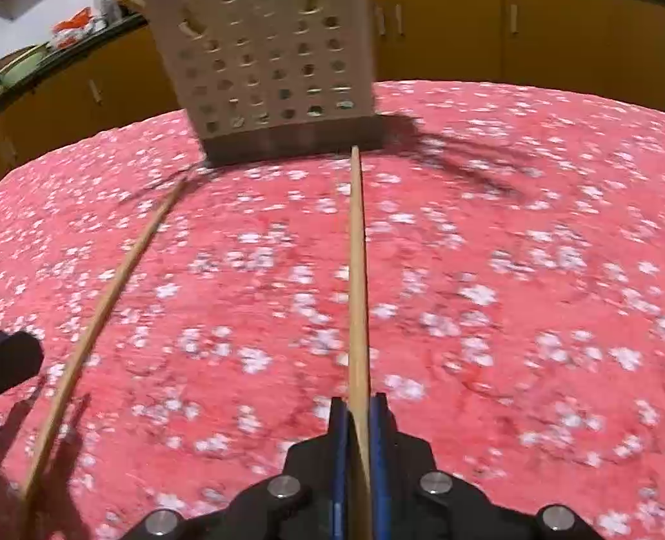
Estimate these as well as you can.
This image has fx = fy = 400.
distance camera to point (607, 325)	13 cm
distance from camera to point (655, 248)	16 cm
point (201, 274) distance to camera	19 cm
